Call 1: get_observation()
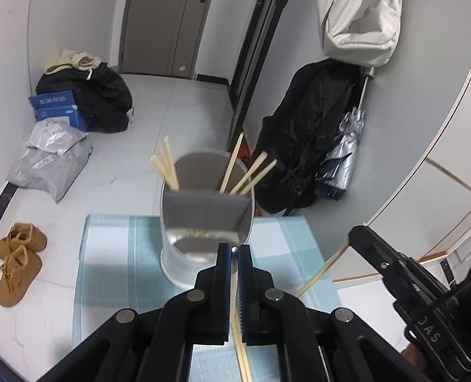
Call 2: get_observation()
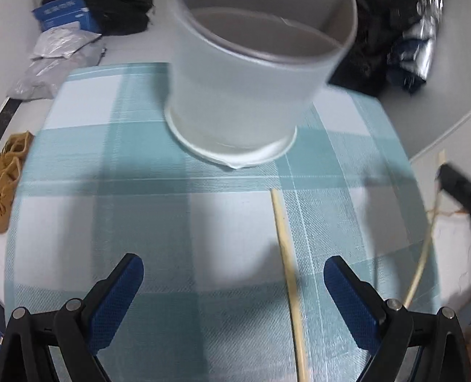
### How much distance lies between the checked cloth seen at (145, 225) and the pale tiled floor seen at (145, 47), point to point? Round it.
43 inches

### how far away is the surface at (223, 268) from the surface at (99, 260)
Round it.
3 inches

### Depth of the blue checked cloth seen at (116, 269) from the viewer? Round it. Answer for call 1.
12 inches

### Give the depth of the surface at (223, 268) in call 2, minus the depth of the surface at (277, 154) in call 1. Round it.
-16 inches

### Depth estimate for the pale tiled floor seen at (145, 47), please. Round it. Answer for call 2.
34 inches

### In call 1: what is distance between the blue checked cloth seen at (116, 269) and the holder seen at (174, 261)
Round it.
5 inches

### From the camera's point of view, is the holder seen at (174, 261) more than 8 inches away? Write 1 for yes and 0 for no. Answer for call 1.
1

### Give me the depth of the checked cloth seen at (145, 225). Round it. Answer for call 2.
6 inches

